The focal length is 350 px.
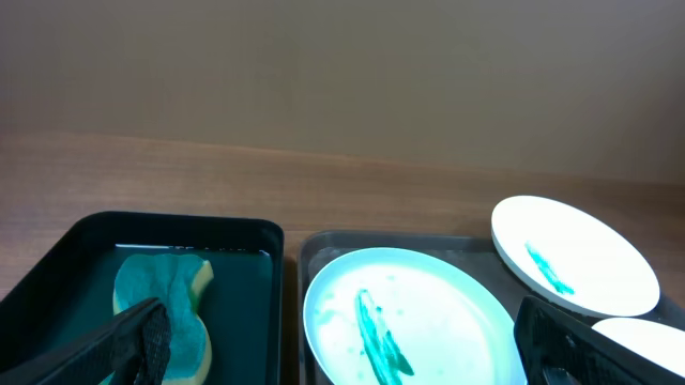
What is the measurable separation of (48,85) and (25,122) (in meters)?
0.079

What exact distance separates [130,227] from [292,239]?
6.44 inches

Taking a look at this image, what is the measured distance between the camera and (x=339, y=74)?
0.553 metres

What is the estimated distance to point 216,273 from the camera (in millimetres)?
331

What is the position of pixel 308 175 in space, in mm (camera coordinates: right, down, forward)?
(-54, -27, 542)

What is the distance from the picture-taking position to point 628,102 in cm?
65.0

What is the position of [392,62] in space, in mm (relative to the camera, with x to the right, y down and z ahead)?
(78, -210, 555)

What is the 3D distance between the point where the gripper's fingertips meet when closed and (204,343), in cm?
18.3

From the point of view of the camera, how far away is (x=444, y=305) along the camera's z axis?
1.107 feet

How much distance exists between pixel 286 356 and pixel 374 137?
427 millimetres

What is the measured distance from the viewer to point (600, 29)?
570 mm

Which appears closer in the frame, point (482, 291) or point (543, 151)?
point (482, 291)

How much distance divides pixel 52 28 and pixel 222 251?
413mm

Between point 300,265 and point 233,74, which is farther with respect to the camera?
point 233,74

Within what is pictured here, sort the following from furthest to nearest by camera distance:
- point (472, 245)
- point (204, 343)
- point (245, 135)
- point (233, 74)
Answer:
1. point (245, 135)
2. point (233, 74)
3. point (472, 245)
4. point (204, 343)

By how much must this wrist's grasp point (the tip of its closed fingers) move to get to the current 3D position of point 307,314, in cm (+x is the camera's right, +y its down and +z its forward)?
(-2.9, 6.7, 19.2)

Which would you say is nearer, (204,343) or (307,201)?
(204,343)

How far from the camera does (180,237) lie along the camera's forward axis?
0.343 meters

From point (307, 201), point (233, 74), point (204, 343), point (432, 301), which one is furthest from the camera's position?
point (233, 74)

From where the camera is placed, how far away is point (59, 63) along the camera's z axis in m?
0.494

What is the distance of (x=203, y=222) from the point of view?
1.112 ft

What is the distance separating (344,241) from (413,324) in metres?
0.123

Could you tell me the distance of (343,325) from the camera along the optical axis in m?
0.300

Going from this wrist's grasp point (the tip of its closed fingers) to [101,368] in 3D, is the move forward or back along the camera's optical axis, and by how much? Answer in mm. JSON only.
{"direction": "back", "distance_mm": 26}

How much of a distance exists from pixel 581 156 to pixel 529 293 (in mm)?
470

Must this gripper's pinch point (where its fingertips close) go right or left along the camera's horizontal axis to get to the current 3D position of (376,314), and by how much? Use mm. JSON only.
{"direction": "right", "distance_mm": 31}

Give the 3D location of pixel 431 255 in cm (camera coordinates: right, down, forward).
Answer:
(10.4, 7.2, 40.8)
